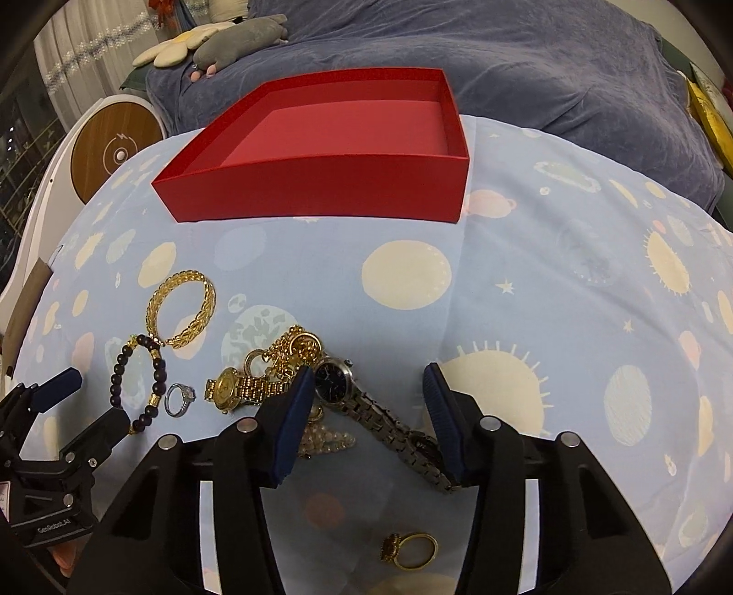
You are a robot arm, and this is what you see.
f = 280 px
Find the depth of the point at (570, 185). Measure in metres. About 0.184 metres from the camera.
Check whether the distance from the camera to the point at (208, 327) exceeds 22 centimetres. Nope
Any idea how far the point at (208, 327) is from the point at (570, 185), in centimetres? 29.8 centimetres
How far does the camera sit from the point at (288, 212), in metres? That's 0.188 metres.
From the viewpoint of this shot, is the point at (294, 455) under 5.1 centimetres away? Nope
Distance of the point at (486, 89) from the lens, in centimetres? It's roughly 51.7 centimetres from the lens.
